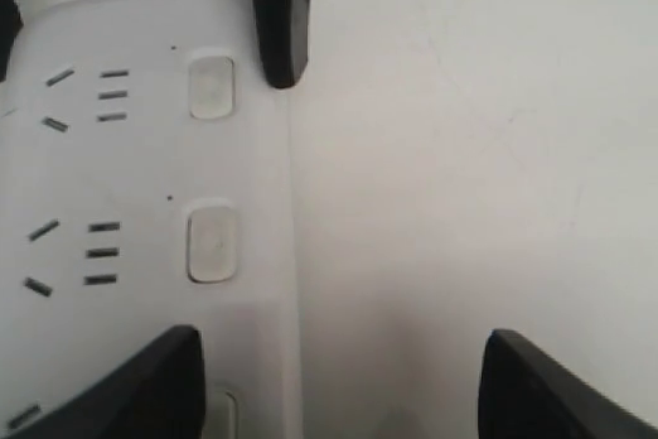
- For the TCP to reach the power strip at pixel (140,213), what translation is needed in the TCP frame?
- Left 4.7 cm / up 2.6 cm / forward 3.9 cm
